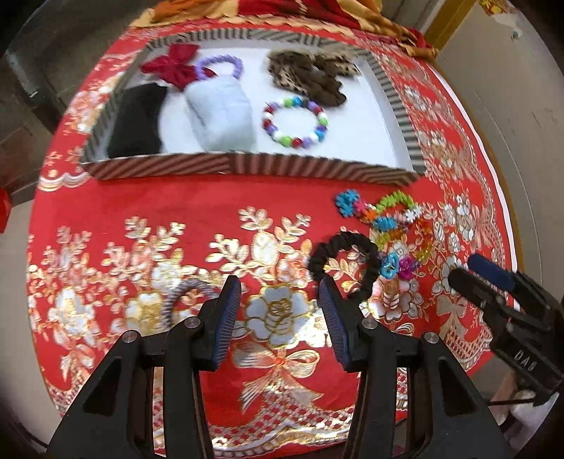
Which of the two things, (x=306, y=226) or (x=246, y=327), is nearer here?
(x=246, y=327)

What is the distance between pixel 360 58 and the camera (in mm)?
239

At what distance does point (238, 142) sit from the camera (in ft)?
0.528

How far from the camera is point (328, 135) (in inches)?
7.96

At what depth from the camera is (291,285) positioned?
16.4cm

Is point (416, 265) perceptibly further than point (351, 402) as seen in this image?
Yes

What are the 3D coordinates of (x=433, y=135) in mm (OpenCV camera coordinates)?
(234, -144, 244)

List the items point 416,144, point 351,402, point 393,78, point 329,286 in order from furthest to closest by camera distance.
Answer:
point 393,78 > point 416,144 > point 351,402 > point 329,286

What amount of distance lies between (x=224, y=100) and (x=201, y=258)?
5.11 inches

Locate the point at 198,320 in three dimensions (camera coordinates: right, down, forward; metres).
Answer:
(-0.033, 0.036, 0.079)

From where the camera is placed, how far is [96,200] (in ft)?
0.509

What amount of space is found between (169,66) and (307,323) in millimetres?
311

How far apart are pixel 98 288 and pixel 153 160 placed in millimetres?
123

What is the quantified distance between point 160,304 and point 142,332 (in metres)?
0.032

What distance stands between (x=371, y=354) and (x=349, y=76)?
323 mm

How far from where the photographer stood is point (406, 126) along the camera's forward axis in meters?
0.191

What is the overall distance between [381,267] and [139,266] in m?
0.205

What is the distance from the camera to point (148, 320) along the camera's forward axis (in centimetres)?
14.1

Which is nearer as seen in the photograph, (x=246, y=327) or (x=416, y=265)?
(x=246, y=327)

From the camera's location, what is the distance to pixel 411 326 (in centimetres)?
16.9

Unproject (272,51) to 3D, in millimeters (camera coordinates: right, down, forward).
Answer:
(-8, -213, 193)

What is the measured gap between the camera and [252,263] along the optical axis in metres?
0.164

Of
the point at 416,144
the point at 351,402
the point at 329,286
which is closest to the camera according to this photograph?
the point at 329,286
